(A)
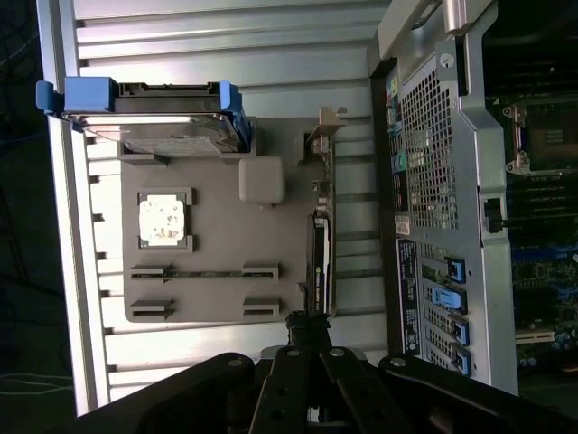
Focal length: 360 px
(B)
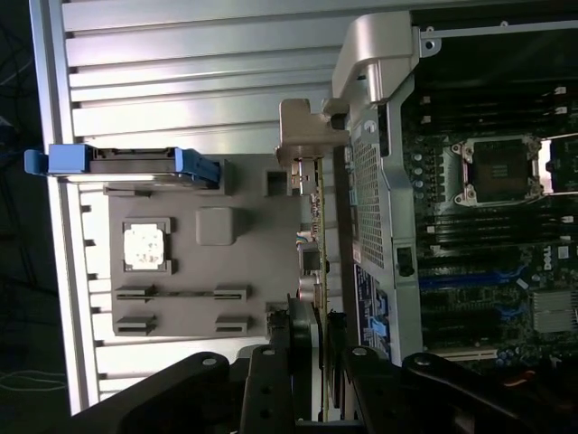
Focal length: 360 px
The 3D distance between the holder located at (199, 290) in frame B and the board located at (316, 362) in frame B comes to 30 centimetres.
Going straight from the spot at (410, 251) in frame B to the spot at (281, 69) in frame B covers 27 centimetres.
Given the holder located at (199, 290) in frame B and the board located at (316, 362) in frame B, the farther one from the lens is the holder.
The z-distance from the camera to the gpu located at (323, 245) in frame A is 29 centimetres.
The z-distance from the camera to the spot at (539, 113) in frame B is 38 centimetres.
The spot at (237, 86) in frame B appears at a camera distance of 40 centimetres.
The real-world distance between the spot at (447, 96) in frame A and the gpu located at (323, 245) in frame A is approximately 14 centimetres.
